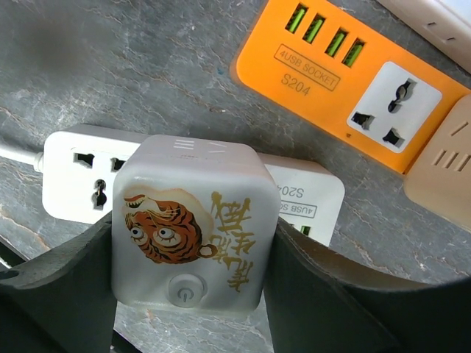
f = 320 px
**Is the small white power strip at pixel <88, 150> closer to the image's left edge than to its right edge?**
Yes

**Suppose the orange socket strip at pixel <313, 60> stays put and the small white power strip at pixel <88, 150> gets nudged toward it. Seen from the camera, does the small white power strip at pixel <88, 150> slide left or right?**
Right

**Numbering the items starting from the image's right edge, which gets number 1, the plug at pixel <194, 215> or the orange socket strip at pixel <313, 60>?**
The orange socket strip

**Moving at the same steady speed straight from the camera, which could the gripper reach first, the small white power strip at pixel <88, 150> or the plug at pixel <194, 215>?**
The plug

